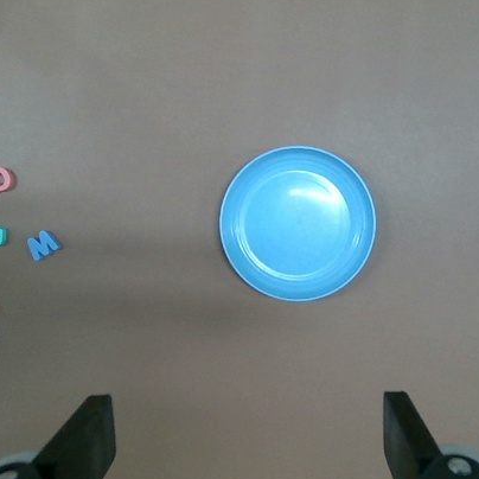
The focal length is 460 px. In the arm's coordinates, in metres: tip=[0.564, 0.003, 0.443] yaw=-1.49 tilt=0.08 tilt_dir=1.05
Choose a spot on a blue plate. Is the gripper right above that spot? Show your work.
Blue plate: pixel (297, 215)
Going straight down, the gripper lands at: (290, 252)
Offset right in the image ≈ 0.010 m
Offset up in the image ≈ 0.049 m
Image right, in the arm's axes = (cos(yaw), sin(yaw)) = (cos(-1.49), sin(-1.49)) = (0.081, -0.997)
Image up, in the arm's axes = (-sin(yaw), cos(yaw)) = (0.997, 0.081)
Move = offset right * image right + offset up * image up = 0.010 * (0.081, -0.997) + 0.049 * (0.997, 0.081) = (0.050, -0.006) m
New position = tip + move = (0.564, 0.003) + (0.050, -0.006) = (0.614, -0.003) m
Length of the move = sqrt(0.050^2 + (-0.006)^2) = 0.050 m
Lined up (within 0.02 m)? 0.050 >= 0.02, so no
